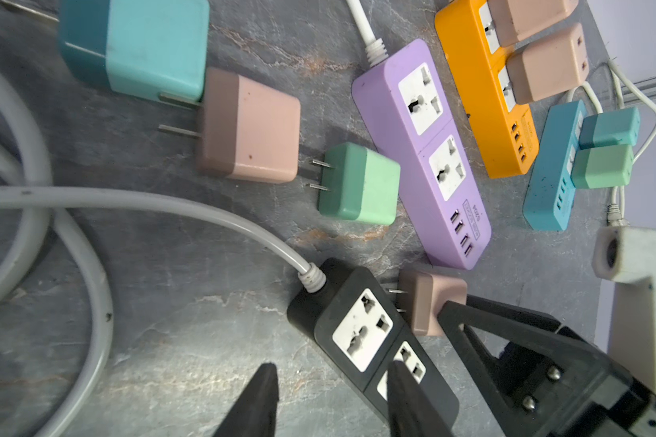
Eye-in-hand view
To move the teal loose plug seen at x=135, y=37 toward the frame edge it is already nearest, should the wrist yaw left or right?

right

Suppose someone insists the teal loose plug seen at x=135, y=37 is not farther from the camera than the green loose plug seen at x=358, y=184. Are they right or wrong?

right

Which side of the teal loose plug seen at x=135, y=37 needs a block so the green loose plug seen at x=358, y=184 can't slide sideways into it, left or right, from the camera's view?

right

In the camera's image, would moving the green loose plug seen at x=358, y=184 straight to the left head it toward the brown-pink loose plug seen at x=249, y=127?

yes

